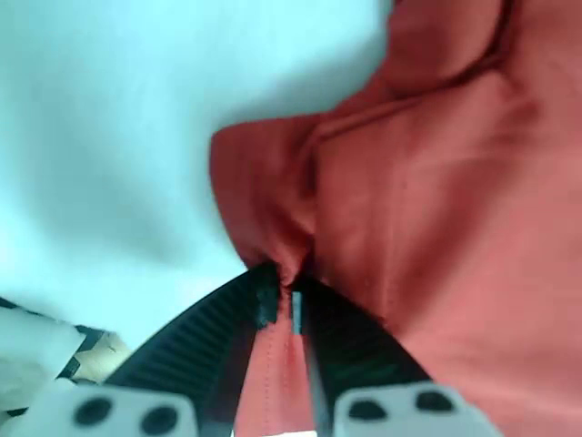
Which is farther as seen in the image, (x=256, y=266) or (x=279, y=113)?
(x=256, y=266)

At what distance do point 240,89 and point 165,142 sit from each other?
0.078 ft

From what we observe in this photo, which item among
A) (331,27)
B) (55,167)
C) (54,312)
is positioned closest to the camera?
(331,27)

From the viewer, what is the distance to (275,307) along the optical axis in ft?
0.397

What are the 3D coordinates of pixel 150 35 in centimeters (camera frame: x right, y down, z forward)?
(-3.2, -4.0, 8.9)

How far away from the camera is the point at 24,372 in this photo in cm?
12.9

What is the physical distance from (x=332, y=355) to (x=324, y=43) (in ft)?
0.221

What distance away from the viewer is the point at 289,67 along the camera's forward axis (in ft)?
0.291

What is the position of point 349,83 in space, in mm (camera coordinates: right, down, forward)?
(11, -30, 91)

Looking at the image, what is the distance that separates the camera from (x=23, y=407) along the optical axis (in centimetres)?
13.7

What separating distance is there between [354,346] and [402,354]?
0.011 metres

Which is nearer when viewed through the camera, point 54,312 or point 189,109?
point 189,109

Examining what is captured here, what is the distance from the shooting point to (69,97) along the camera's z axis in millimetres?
98

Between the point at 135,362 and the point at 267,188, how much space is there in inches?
1.97

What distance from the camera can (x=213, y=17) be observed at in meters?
0.085

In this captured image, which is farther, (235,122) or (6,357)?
(6,357)

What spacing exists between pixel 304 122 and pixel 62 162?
64mm

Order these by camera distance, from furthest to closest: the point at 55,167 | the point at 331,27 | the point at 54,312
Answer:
the point at 54,312 → the point at 55,167 → the point at 331,27

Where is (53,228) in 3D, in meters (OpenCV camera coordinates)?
(-0.071, 0.003, 0.119)

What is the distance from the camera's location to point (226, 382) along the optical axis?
0.093 metres

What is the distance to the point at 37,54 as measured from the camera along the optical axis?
0.094 m

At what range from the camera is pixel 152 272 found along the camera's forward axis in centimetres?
12.3

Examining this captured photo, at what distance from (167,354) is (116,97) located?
6.0 centimetres
